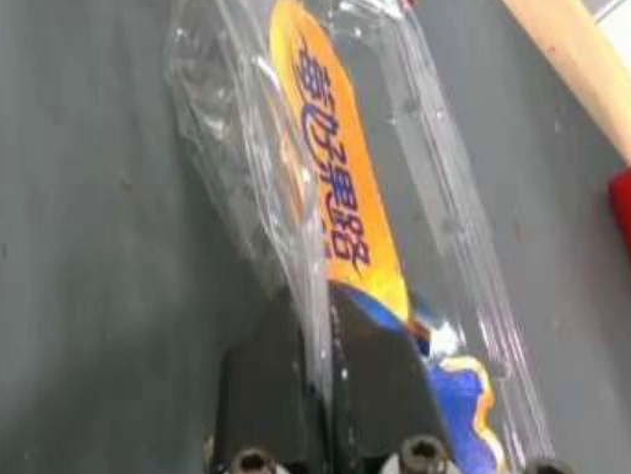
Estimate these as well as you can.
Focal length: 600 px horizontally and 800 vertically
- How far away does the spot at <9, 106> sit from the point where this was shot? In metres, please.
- approx. 0.119 m
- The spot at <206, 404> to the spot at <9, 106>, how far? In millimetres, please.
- approx. 63 mm
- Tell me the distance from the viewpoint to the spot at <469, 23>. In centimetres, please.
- approx. 38.4 cm
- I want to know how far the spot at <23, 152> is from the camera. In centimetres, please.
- approx. 11.8 cm
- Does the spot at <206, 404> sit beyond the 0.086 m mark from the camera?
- yes
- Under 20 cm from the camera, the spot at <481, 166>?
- no
